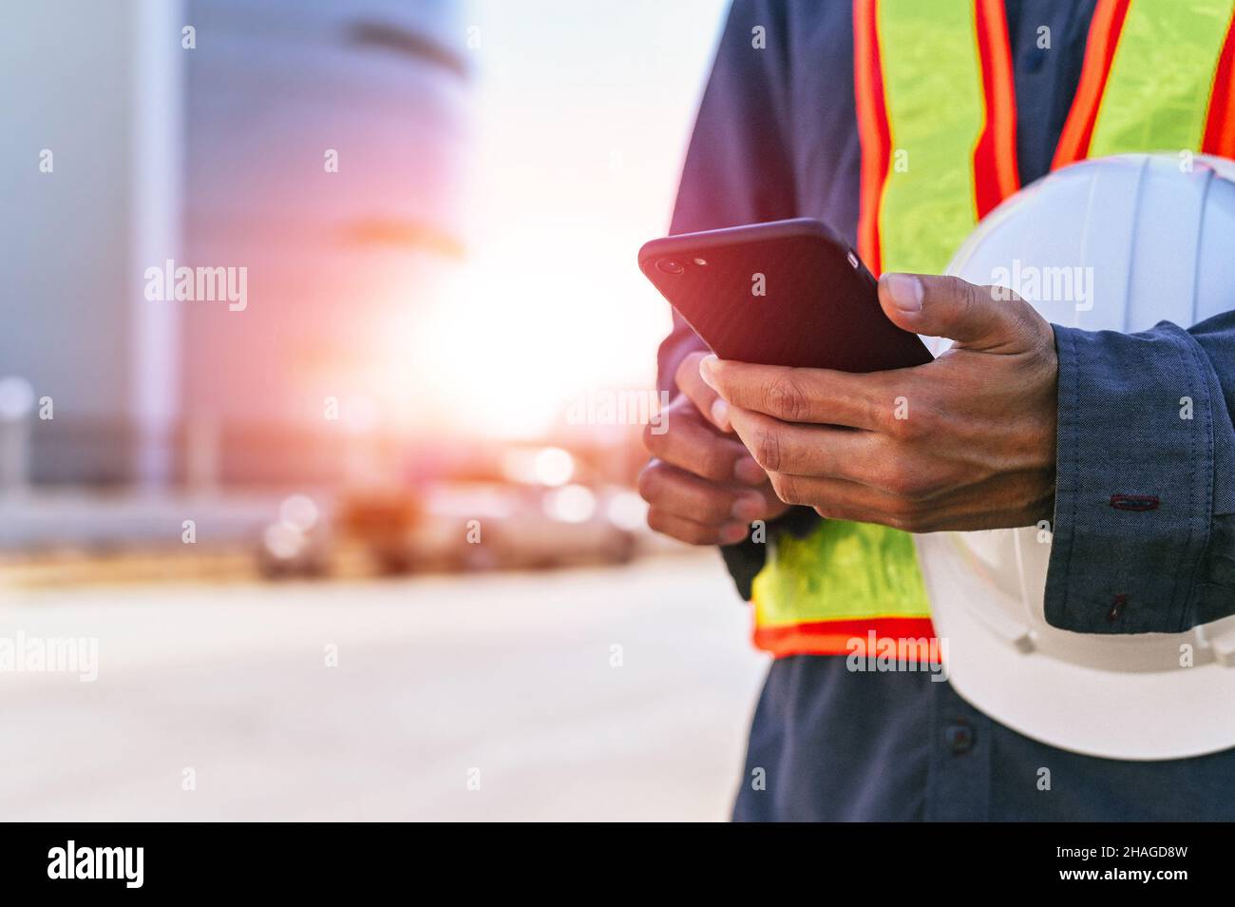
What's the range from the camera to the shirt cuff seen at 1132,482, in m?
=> Depth: 0.694 m.
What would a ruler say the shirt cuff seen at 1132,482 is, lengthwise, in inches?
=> I make the shirt cuff seen at 1132,482 about 4.6 in.
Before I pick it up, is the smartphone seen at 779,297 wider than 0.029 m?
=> Yes.
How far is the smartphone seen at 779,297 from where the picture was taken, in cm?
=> That's 69.2 cm.
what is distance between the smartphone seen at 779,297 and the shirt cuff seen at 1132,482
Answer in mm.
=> I get 155 mm.
